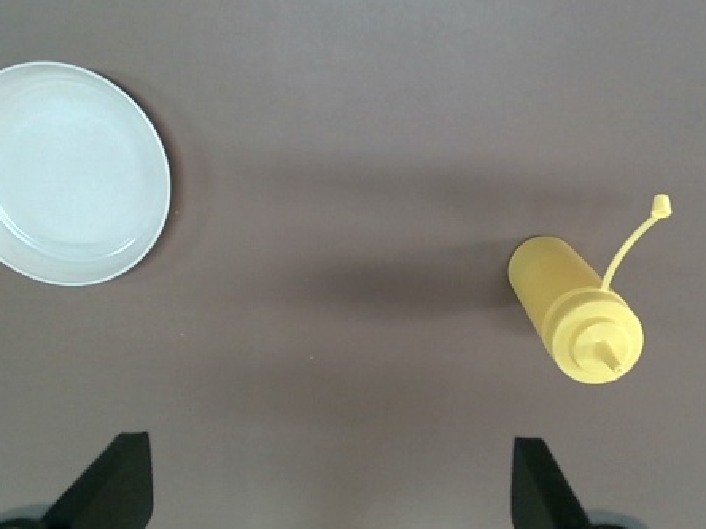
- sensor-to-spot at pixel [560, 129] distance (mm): 518
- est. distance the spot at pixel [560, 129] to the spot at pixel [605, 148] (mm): 43
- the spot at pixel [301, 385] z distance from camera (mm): 604
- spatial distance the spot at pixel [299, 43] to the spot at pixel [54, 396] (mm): 418
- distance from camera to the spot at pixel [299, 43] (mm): 512
